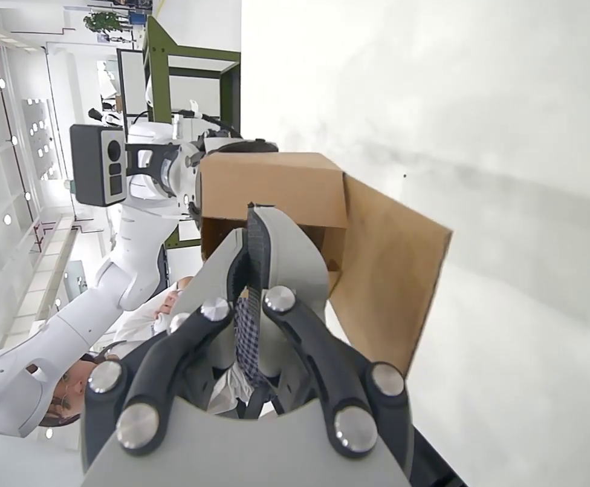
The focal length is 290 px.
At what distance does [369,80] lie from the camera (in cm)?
31.9

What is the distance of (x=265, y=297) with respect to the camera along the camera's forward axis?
0.285 ft

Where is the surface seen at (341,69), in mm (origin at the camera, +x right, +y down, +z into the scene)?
(59, -219, 351)

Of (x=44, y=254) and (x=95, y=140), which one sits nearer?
(x=95, y=140)

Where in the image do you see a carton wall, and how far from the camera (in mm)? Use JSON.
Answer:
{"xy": [273, 179], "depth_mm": 173}

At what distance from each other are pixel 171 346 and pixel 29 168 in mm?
7015

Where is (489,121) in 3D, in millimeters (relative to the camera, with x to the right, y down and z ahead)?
(153, -96, 228)

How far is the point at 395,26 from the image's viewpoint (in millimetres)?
279

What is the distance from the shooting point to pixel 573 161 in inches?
7.43

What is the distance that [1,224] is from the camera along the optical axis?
13.674ft

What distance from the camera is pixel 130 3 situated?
11.825ft

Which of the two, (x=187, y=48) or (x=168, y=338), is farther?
(x=187, y=48)

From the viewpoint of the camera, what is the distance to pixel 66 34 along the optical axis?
4.09 metres

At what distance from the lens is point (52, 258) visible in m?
4.93

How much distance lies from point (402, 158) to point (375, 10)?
0.16 m

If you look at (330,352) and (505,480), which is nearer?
(330,352)

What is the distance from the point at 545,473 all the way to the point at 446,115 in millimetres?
309

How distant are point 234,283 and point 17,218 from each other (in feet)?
22.58
